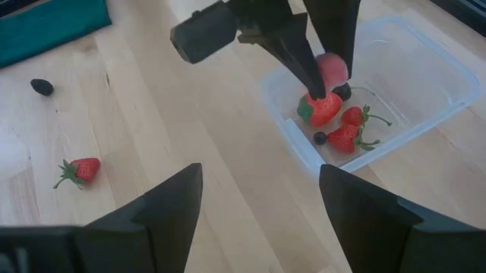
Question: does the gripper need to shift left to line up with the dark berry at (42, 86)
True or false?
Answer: True.

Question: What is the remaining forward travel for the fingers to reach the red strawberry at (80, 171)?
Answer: Approx. 174 millimeters.

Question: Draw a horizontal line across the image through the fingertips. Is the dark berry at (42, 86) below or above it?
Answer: Above.

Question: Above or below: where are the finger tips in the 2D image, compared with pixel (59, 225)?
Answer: Above.

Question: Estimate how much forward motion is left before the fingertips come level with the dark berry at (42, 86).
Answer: Approx. 287 millimeters.

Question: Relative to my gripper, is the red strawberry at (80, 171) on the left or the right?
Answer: Left.

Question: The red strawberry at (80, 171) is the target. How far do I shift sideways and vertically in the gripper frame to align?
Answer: 215 millimeters left, then 93 millimeters down.

